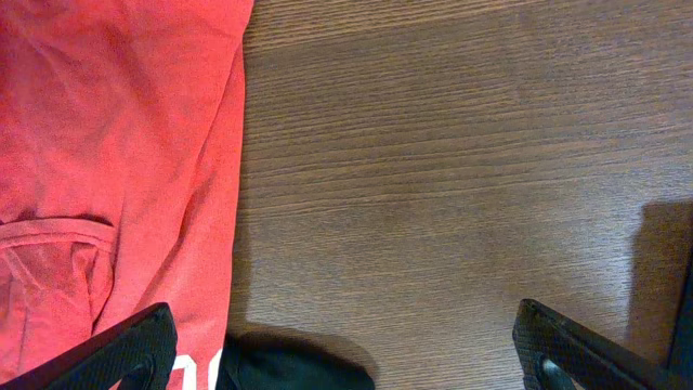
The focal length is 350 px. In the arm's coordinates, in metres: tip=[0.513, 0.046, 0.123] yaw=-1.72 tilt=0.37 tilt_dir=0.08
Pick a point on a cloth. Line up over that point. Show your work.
Cloth: at (123, 92)
Where the gripper would land: (363, 229)
Offset right in the image ≈ -0.140 m
Offset up in the image ≈ 0.081 m
Image right, in the arm's axes = (cos(yaw), sin(yaw)) = (cos(-1.72), sin(-1.72)) = (-0.149, -0.989)
Image up, in the arm's axes = (-sin(yaw), cos(yaw)) = (0.989, -0.149)
Move = offset right × image right + offset up × image up = -0.140 × (-0.149, -0.989) + 0.081 × (0.989, -0.149) = (0.101, 0.126) m
Target = tip + move = (0.513, 0.046) + (0.101, 0.126) = (0.614, 0.172) m
Length of the move = √(0.101² + 0.126²) = 0.161 m
Lined up to begin with (within 0.02 m)? 0.161 ≥ 0.02, so no
